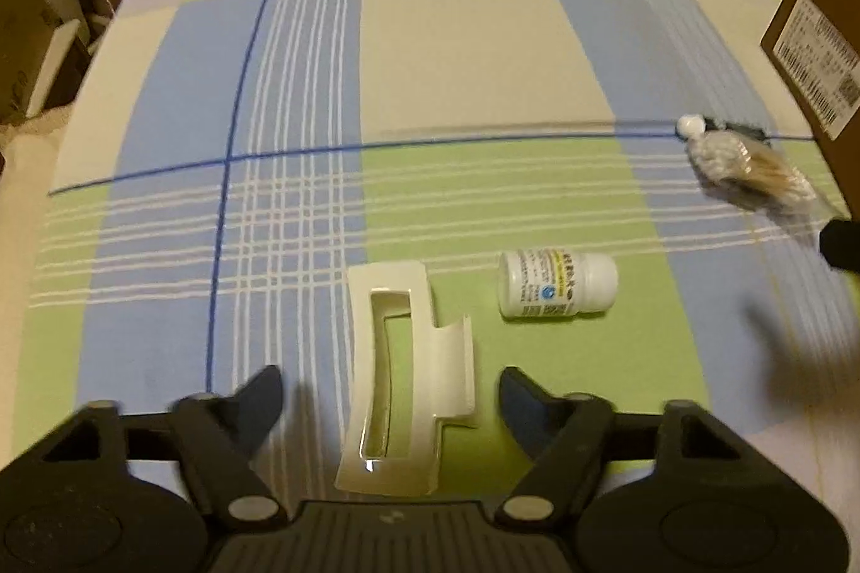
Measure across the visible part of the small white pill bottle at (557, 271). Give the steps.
True span ≈ 2.7 cm
Edges: (557, 248), (559, 316)
Span in pixels = √((559 - 557)² + (316 - 248)²) = 68 px
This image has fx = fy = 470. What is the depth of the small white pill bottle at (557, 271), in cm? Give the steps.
Depth = focal length × true span / span in pixels = 470 × 2.7 / 68 = 18.7 cm
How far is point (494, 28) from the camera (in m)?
0.279
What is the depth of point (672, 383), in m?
0.178
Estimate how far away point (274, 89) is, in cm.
25.9
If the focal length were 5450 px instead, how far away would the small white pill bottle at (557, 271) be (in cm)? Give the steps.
Depth = focal length × true span / span in pixels = 5450 × 2.7 / 68 = 216.4 cm
